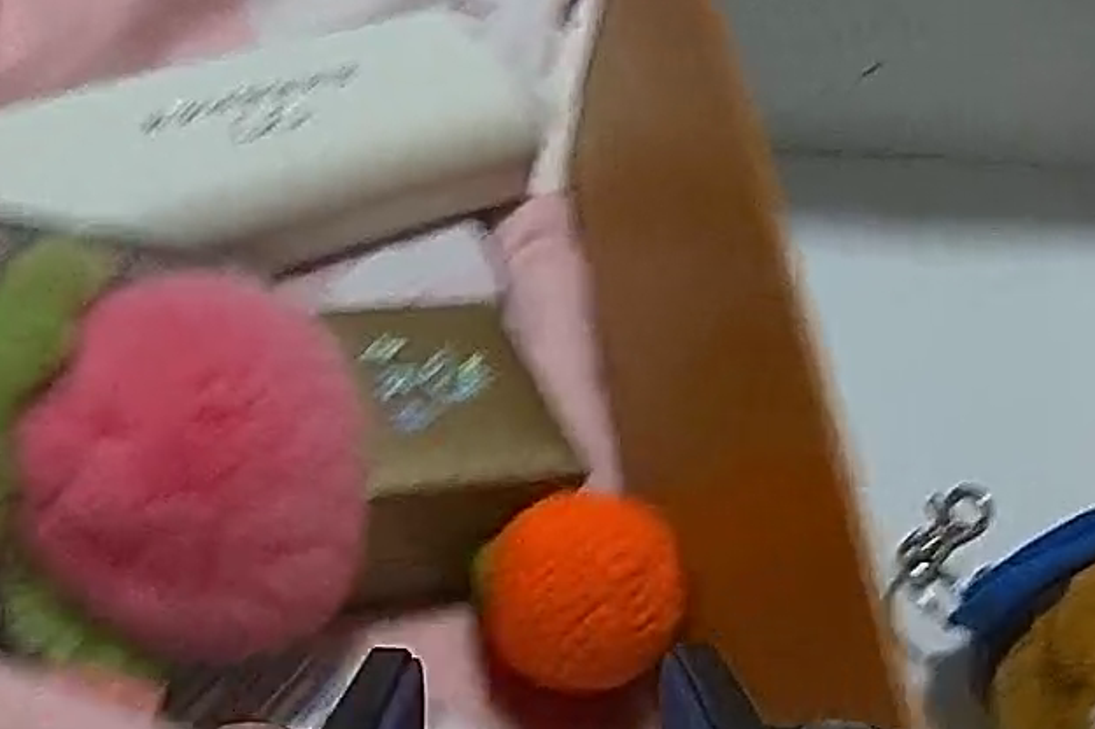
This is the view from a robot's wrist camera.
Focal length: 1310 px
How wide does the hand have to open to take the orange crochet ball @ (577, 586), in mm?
44
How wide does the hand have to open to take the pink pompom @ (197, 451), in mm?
68
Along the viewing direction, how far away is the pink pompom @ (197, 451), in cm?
24.1
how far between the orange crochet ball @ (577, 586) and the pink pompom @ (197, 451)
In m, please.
0.082
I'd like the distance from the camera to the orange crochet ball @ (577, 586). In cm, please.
26.6
